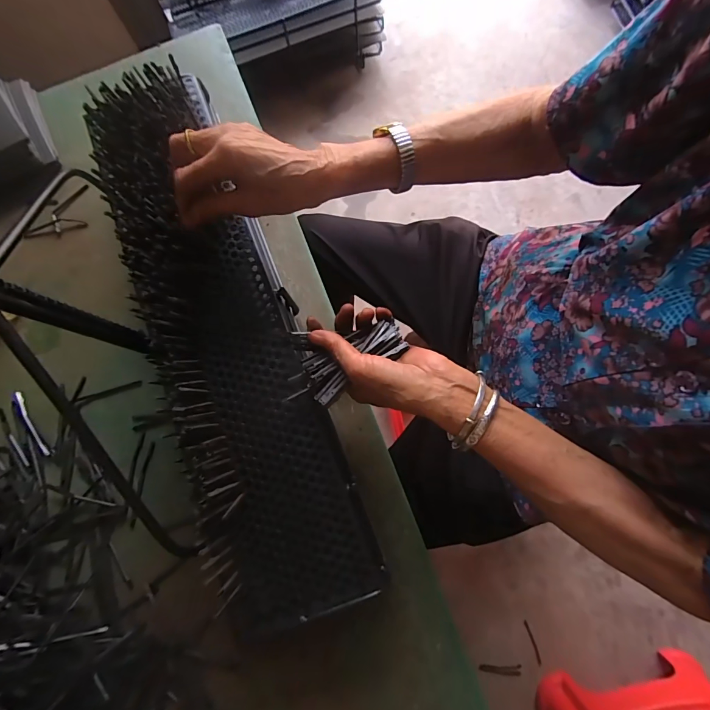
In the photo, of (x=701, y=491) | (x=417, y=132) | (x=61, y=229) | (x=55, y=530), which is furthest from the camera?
(x=61, y=229)

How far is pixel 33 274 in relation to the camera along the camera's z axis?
0.494m

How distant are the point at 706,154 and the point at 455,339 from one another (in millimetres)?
312

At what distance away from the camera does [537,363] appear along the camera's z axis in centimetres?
34.4

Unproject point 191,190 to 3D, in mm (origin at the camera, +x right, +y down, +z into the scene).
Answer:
(-137, -138, 298)

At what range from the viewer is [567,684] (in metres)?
0.795

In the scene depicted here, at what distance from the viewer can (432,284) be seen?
0.505 metres

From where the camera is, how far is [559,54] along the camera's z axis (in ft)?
4.029

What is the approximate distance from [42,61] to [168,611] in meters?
1.555

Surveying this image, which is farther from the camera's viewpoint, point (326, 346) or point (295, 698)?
point (295, 698)

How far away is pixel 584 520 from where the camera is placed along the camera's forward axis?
0.880 feet

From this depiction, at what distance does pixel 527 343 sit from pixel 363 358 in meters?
0.172

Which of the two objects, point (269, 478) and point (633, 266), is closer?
point (633, 266)

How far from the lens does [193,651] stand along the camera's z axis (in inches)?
14.74

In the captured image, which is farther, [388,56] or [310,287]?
[388,56]

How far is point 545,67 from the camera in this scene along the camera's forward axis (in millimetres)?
1226

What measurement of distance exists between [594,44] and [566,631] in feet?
5.952

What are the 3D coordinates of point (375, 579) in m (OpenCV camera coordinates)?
(0.018, 0.200, 0.318)

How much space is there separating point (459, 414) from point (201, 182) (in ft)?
0.916

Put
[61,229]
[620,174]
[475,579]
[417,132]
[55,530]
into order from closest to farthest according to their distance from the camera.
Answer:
[620,174], [417,132], [55,530], [61,229], [475,579]

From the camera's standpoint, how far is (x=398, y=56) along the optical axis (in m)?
1.280

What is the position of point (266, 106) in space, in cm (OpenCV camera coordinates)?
(-28.8, -80.9, 116.0)

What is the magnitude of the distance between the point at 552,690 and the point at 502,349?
35.84 inches
